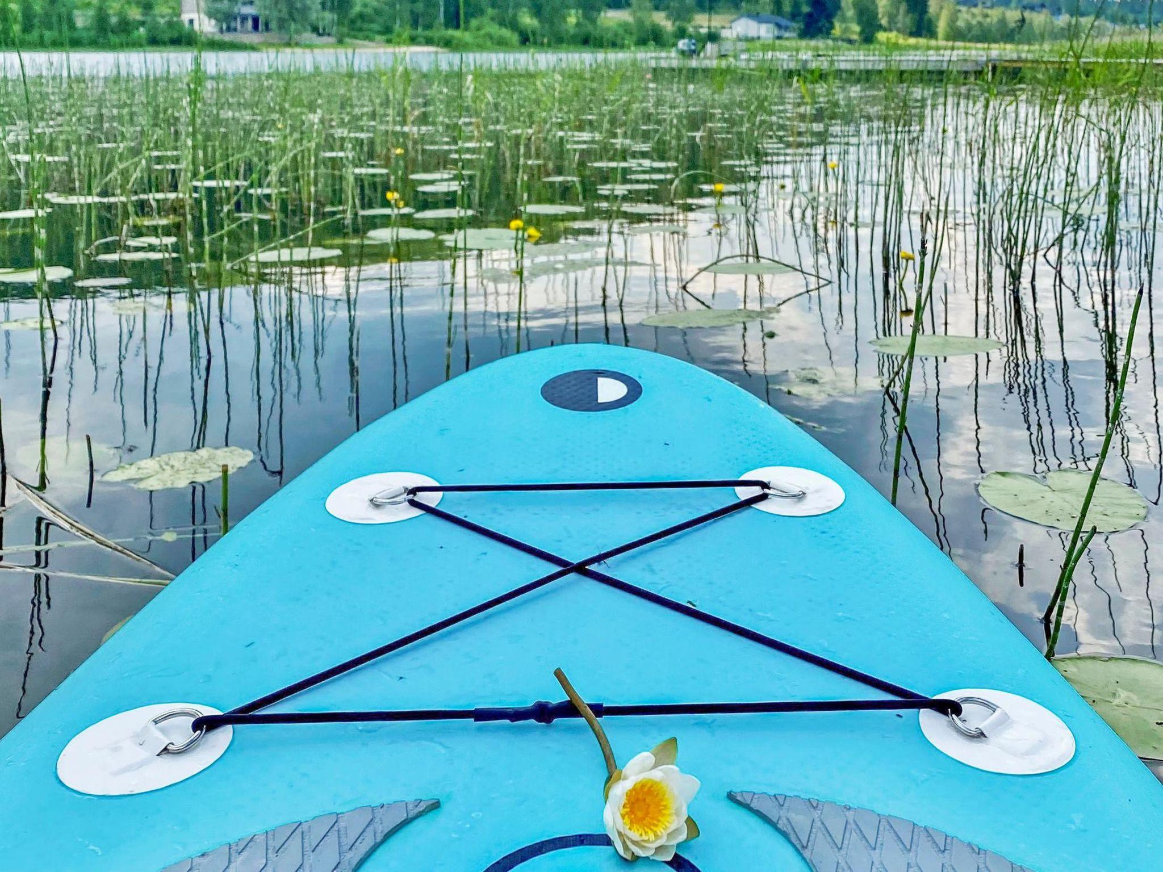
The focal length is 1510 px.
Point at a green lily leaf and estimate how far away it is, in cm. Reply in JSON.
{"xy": [1063, 499], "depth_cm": 135.0}
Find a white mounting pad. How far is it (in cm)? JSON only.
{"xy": [136, 751], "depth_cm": 82.7}
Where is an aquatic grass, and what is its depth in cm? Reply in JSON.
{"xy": [1080, 523], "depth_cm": 108.4}
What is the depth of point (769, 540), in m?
1.038
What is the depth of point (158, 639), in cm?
93.0
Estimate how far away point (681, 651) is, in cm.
90.9
